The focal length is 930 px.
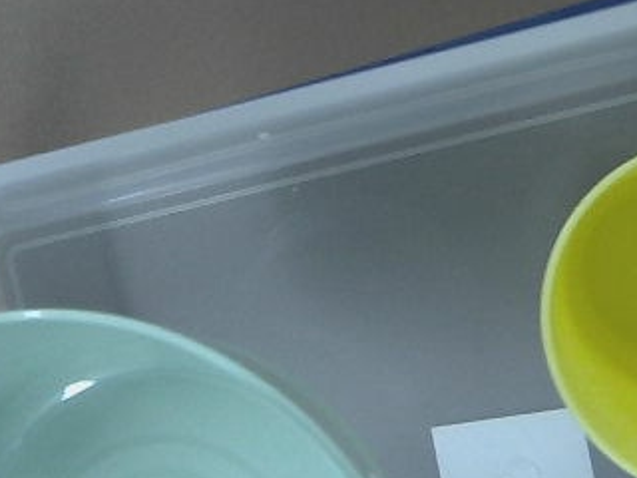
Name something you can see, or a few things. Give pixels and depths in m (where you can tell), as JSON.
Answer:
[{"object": "box", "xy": [317, 124]}, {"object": "green bowl", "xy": [56, 473], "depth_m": 0.221}]

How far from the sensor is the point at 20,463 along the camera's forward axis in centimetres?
22.0

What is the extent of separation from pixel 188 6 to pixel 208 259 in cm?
7.8

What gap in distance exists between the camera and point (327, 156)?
0.279 meters

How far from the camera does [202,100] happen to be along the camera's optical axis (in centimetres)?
28.6

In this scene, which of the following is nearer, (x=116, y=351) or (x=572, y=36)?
(x=572, y=36)

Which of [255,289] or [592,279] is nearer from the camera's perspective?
[592,279]

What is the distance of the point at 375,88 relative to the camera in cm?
18.4

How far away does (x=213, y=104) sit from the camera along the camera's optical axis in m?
0.285

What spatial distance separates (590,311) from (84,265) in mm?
155

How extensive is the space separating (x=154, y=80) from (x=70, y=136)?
0.033 meters

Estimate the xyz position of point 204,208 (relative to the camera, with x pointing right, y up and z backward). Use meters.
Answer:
(-0.035, 0.010, -0.288)

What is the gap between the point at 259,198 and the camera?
284mm

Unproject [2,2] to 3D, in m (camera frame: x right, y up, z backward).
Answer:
(-0.101, 0.075, -0.295)

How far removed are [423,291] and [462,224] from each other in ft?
0.077

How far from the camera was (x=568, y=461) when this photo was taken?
274mm

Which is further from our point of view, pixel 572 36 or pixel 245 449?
pixel 245 449

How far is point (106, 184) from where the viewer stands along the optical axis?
0.292m
